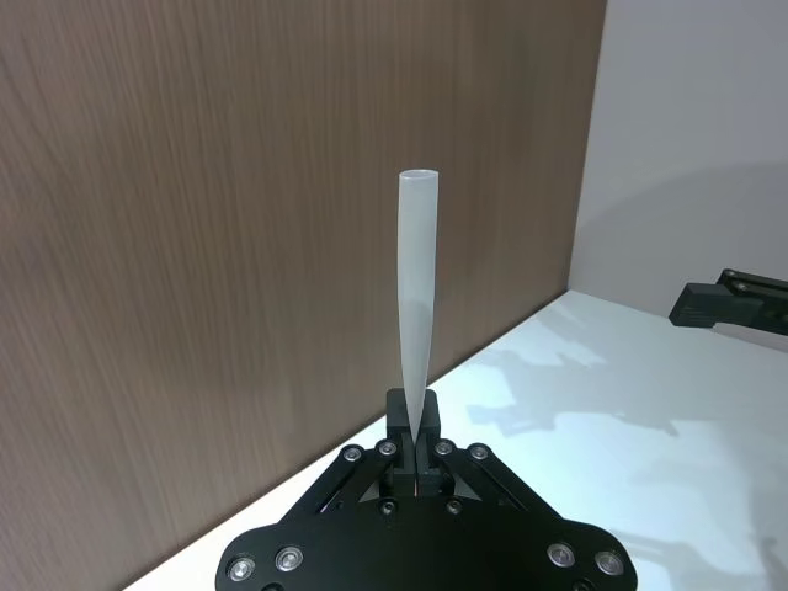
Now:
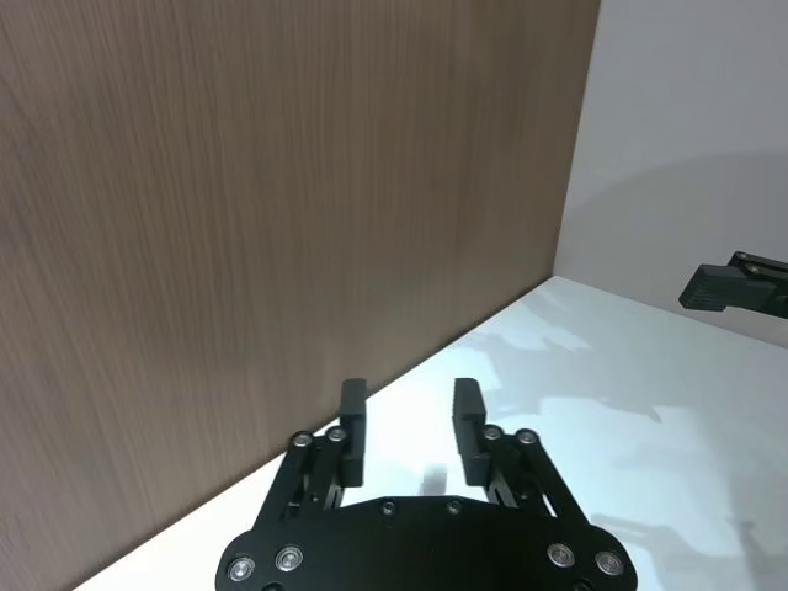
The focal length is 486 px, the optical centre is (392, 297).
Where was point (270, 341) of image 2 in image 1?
[285, 362]
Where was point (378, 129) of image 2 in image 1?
[386, 155]
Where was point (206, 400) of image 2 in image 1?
[224, 420]
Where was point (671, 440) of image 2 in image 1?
[689, 454]
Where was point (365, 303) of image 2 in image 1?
[377, 322]
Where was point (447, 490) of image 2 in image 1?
hidden
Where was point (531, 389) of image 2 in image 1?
[546, 405]
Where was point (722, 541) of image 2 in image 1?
[742, 558]
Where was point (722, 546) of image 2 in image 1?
[742, 563]
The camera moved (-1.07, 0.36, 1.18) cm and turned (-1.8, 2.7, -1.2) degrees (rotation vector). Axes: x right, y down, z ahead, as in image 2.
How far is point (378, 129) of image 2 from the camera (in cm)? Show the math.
Same point in image 1: (386, 155)
Lens distortion: small
Without the rotation = (386, 155) rotated by (1.8, -2.7, 1.2) degrees = (366, 138)
Disparity in x = 366 - 378 = -12 px
Pixels from centre = 366 - 392 = -26 px
Depth = (focal length * move right - pixels from centre * move ahead) / disparity = (486 * (-1.07) - (-26) * 1.18) / (-12) = (-520.02 - (-30.68)) / (-12) = -489.34 / (-12) = 40.8 cm
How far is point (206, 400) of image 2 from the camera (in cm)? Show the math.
Same point in image 1: (224, 420)
Lens distortion: small
Without the rotation = (224, 420) rotated by (1.8, -2.7, 1.2) degrees = (197, 402)
Disparity in x = 197 - 206 = -9 px, too small to triangulate
Depth by eye ~ 36.8 cm
